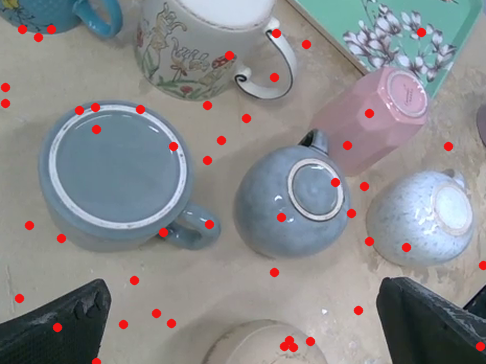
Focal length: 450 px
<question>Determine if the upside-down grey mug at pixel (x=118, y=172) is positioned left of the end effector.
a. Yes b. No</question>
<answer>a</answer>
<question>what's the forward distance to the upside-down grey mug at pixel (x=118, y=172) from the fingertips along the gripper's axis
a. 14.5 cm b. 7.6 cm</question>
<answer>a</answer>
